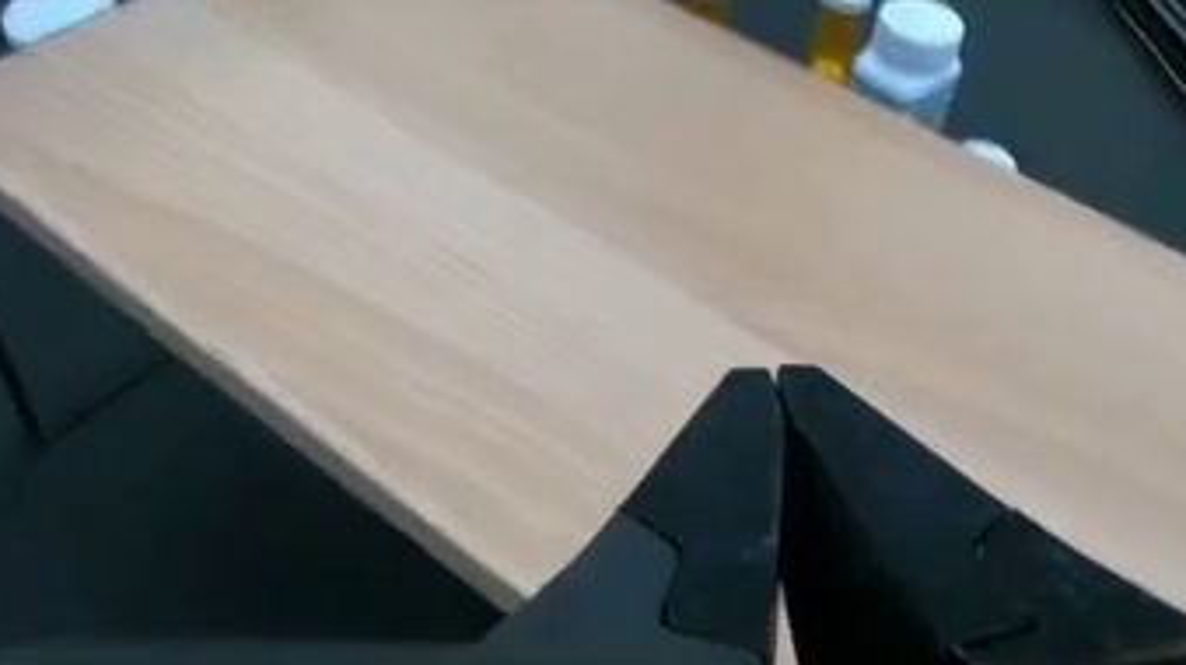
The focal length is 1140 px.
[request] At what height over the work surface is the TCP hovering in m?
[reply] 0.269
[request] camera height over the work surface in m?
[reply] 0.356
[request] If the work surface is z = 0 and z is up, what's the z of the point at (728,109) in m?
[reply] 0.146
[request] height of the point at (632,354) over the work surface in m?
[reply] 0.146
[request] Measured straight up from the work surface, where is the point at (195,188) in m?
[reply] 0.146
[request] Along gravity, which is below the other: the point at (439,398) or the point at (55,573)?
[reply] point at (55,573)
